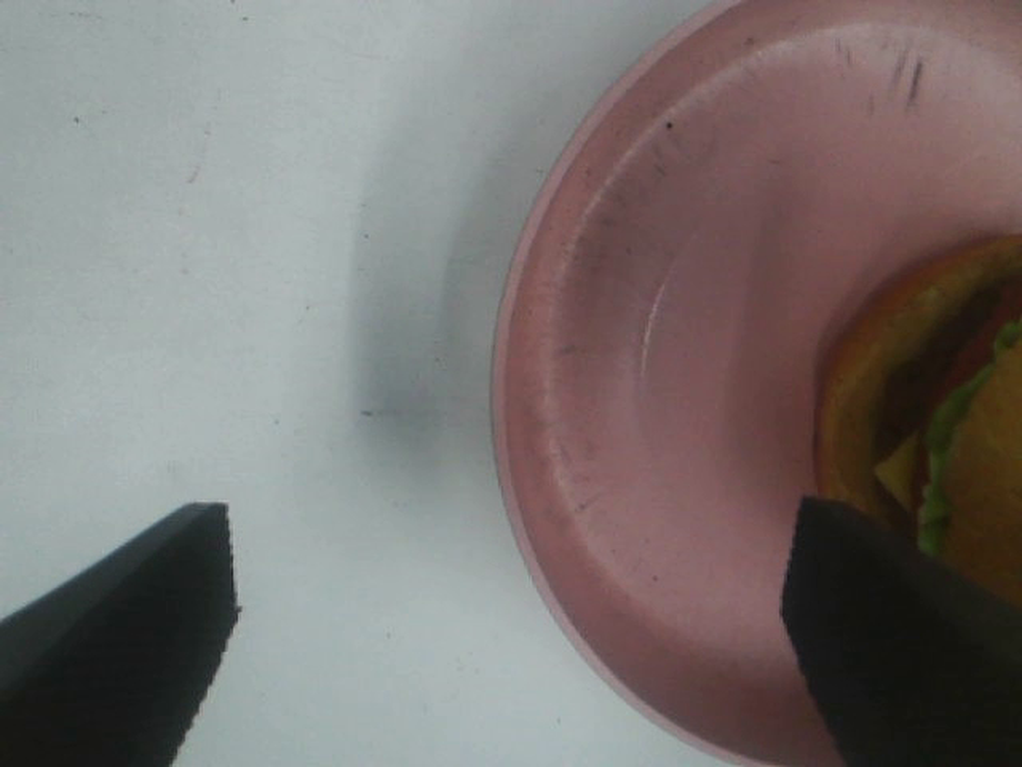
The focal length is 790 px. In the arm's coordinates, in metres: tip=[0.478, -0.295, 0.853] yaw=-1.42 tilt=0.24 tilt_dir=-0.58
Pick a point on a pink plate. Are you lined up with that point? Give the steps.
Pink plate: at (800, 147)
Going straight down, the gripper lands at: (445, 402)
Gap right in the image: about 0.095 m
Gap up in the image: about 0.068 m
Image right, in the arm's axes = (cos(yaw), sin(yaw)) = (cos(-1.42), sin(-1.42)) = (0.150, -0.989)
Image up, in the arm's axes = (-sin(yaw), cos(yaw)) = (0.989, 0.150)
Move = gap right * image right + gap up * image up = 0.095 * (0.150, -0.989) + 0.068 * (0.989, 0.150) = (0.082, -0.084) m
Target = tip + move = (0.478, -0.295) + (0.082, -0.084) = (0.560, -0.379) m
Length of the move = sqrt(0.082^2 + (-0.084)^2) = 0.117 m
Lined up (within 0.02 m)? 0.117 >= 0.02, so no
